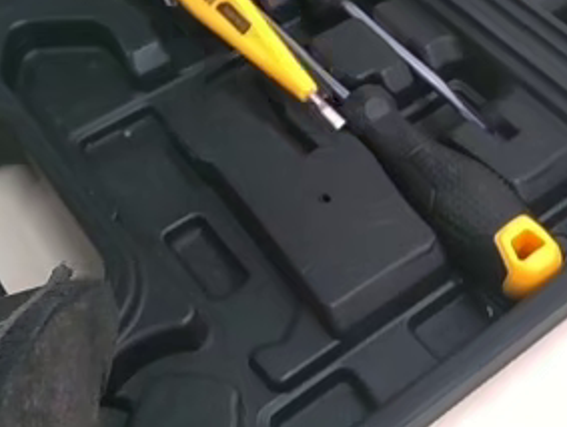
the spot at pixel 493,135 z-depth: 9.9 inches
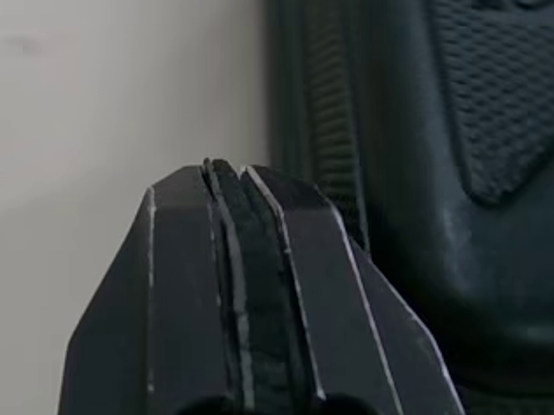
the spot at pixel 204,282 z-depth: 2.5 inches
